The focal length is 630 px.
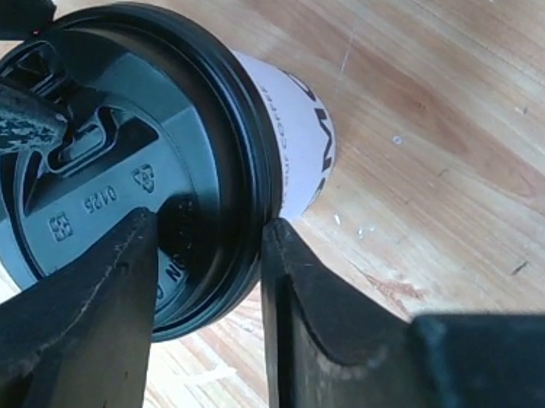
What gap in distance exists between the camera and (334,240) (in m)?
0.261

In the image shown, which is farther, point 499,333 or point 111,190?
point 111,190

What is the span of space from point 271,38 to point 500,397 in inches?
9.28

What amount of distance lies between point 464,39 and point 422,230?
2.91 inches

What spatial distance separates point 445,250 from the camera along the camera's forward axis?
0.246 meters

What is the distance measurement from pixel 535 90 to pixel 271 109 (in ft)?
0.370

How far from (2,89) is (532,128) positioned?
7.14 inches

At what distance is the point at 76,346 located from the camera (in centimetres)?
7.6

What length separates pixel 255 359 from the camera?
28.3 cm

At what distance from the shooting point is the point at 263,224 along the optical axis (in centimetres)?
14.8

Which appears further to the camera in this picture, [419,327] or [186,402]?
[186,402]

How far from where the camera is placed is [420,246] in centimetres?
24.9

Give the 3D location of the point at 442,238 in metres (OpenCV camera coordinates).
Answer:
(0.065, 0.013, 0.246)

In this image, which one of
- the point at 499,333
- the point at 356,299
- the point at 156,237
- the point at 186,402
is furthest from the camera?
the point at 186,402

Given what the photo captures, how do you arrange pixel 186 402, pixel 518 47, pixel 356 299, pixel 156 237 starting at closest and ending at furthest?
pixel 356 299
pixel 156 237
pixel 518 47
pixel 186 402

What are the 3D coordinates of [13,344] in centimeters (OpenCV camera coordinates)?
(-3.0, 1.6, 7.2)

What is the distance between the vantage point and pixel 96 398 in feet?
0.285

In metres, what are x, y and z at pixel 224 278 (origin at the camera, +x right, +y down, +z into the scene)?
(-0.012, 0.017, 0.150)

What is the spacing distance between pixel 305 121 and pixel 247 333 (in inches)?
4.62

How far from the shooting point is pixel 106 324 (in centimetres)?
9.2

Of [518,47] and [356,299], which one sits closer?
[356,299]

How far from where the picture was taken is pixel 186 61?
144 millimetres

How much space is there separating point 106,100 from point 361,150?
128 millimetres
